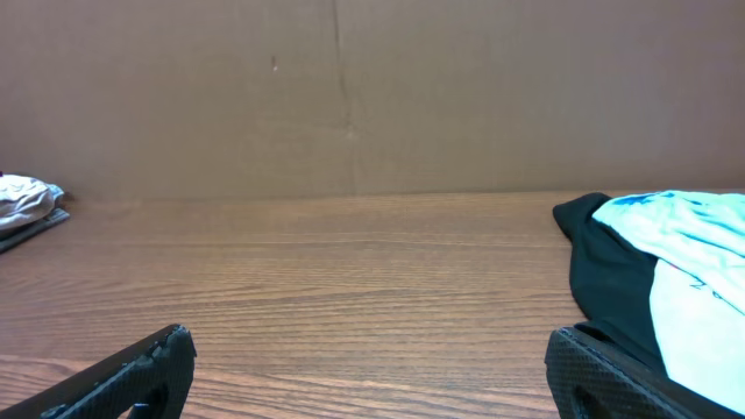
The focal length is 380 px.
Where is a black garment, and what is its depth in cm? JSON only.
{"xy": [611, 268], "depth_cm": 38.8}
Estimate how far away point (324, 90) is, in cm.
57.2
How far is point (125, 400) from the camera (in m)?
0.07
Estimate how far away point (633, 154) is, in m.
0.56
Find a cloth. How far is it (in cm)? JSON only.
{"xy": [683, 226], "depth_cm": 43.8}
